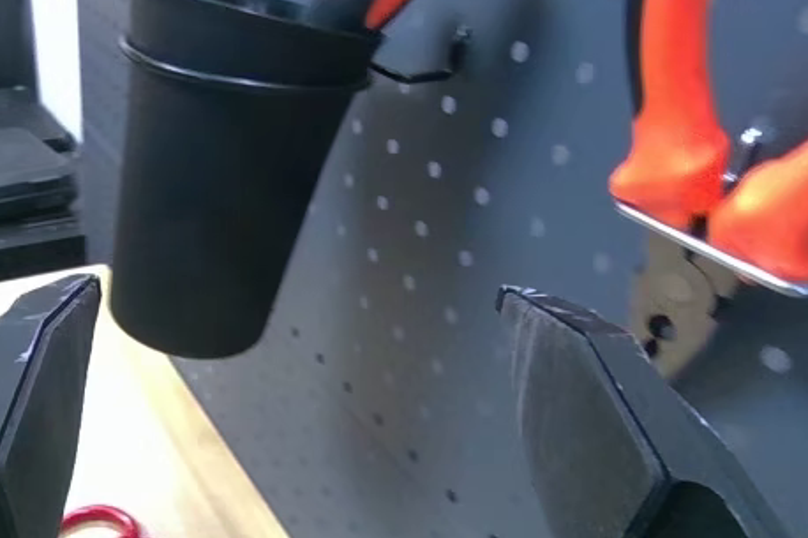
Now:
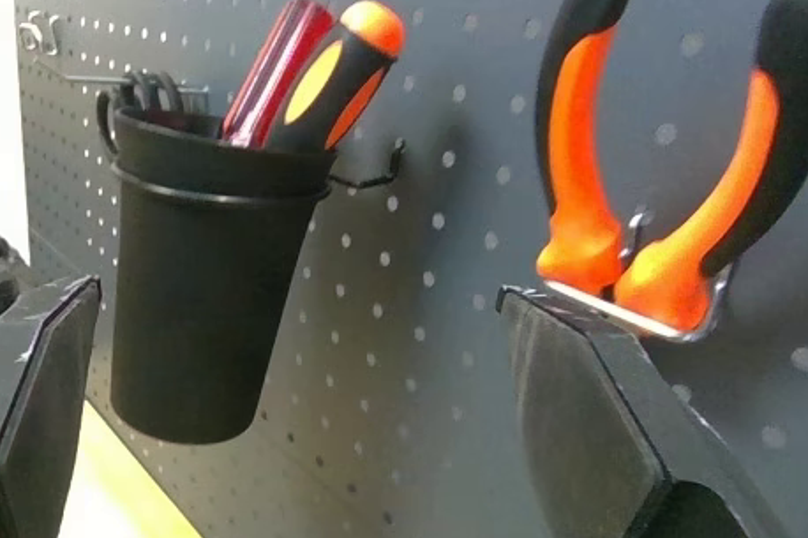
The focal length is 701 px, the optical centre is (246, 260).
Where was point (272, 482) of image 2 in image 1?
[299, 402]
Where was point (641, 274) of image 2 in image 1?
[745, 206]
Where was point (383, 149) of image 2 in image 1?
[444, 38]
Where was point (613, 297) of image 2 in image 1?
[705, 232]
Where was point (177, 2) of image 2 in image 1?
out of view
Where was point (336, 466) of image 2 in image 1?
[363, 394]
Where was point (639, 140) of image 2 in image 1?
[773, 28]
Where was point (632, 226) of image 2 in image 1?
[745, 142]
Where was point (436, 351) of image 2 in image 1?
[482, 280]
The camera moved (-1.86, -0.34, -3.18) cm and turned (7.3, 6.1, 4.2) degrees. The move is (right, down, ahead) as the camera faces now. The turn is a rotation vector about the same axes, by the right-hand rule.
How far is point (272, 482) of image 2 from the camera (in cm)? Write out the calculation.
In image 1: (299, 402)
Lens distortion: small
Corrected for the turn = (299, 402) rotated by (-7.3, -6.1, -4.2) degrees = (239, 496)
Parallax in x = 239 - 272 = -33 px
Pixels from centre = 239 - 246 = -7 px
Depth = (focal length * move right - pixels from centre * move ahead) / parallax = (701 * (-1.86) - (-7) * (-3.18)) / (-33) = (-1303.86 - 22.26) / (-33) = -1326.12 / (-33) = 40.2 cm
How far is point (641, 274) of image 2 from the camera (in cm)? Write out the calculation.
In image 1: (745, 206)
Lens distortion: small
Corrected for the turn = (745, 206) rotated by (-7.3, -6.1, -4.2) degrees = (637, 265)
Parallax in y = 265 - 274 = -9 px, too small to triangulate
Depth ≈ 17.5 cm
